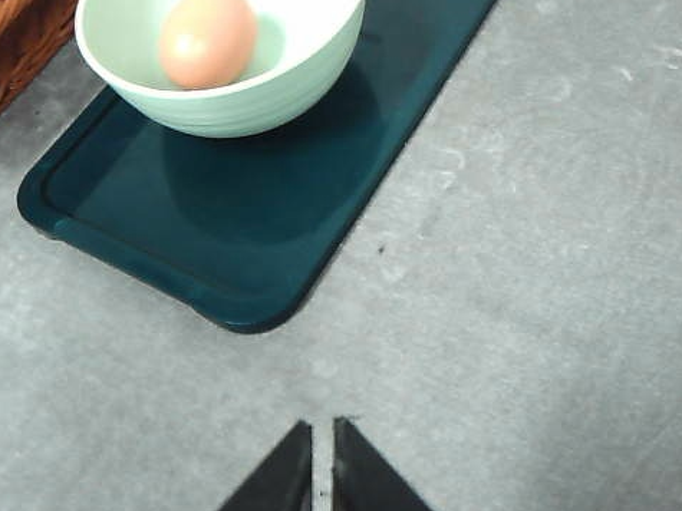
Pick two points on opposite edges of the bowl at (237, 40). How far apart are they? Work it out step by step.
True size ≈ 11.8 cm
Opposite edges: (78, 40), (356, 40)
Size in the image = 356 - 78 = 278 px
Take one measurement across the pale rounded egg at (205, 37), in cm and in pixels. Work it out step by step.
True size ≈ 4.5 cm
Opposite edges: (160, 37), (256, 37)
Size in the image = 256 - 160 = 96 px
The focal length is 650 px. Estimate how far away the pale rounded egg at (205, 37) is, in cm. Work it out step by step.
Depth = focal length · true size / size in the image = 650 · 4.5 / 96 = 30.5 cm
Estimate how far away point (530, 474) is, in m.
0.233
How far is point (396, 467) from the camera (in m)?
0.241
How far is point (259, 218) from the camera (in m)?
0.299
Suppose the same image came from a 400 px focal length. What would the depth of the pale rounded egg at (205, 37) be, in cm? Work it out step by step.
Depth = focal length · true size / size in the image = 400 · 4.5 / 96 = 18.8 cm
